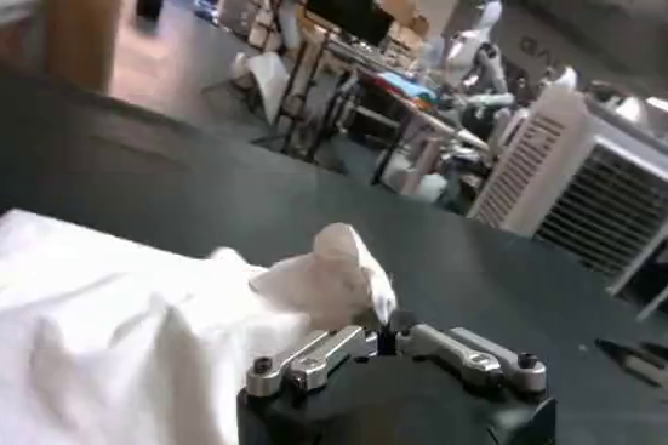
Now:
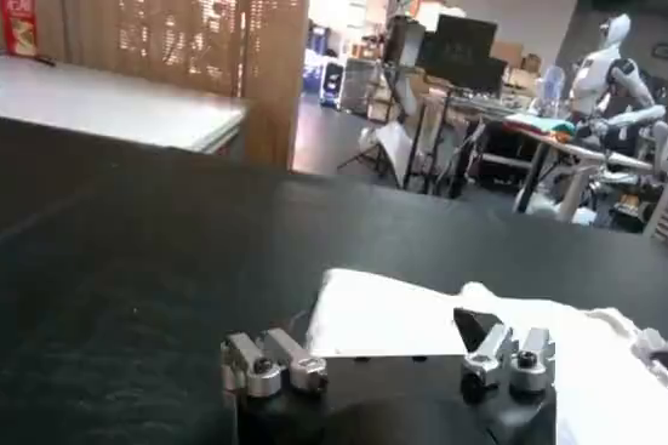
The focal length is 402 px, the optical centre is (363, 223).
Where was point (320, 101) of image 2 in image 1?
[194, 8]
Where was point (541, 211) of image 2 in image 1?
[398, 172]
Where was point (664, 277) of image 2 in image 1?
[448, 254]
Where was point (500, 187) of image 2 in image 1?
[368, 142]
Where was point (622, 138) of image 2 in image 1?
[478, 117]
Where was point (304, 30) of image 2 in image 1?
out of view
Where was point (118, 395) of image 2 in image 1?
out of view
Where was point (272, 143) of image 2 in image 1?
[84, 44]
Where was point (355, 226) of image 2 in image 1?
[128, 167]
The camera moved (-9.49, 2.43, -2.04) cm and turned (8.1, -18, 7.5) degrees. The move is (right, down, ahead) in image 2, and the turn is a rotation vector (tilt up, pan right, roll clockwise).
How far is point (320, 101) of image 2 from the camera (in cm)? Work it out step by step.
In image 1: (194, 8)
Lens distortion: small
With the camera's turn undone = (194, 8) rotated by (-8.1, 18, -7.5) degrees = (315, 103)
Disparity in x = 315 − 320 = -5 px, too small to triangulate
Estimated depth ≈ 677.3 cm
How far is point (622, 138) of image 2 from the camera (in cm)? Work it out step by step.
In image 1: (478, 117)
Lens distortion: small
With the camera's turn undone = (478, 117) rotated by (-8.1, 18, -7.5) degrees = (613, 141)
Disparity in x = 613 − 622 = -9 px, too small to triangulate
Estimated depth ≈ 271.1 cm
